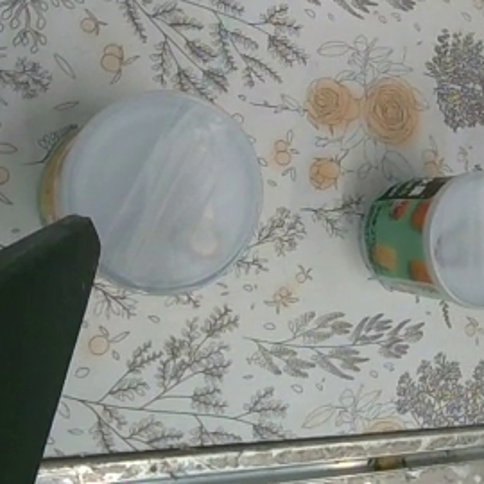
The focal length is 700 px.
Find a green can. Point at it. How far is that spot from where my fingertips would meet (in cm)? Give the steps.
Where the fingertips would meet: pixel (296, 238), depth ≈ 14.9 cm
Green can: pixel (440, 235), depth ≈ 33.2 cm
Forward = object depth − fingertip depth = 33.2 − 14.9 = 18.3 cm
Right of the fingertips ≈ 6.4 cm
Down from the fingertips ≈ 2.2 cm
Distance = √(forward² + right² + down²) = √(18.3² + 6.4² + 2.2²) = 19.5 cm
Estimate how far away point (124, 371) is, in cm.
32.5
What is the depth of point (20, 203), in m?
0.31
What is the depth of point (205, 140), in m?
0.26
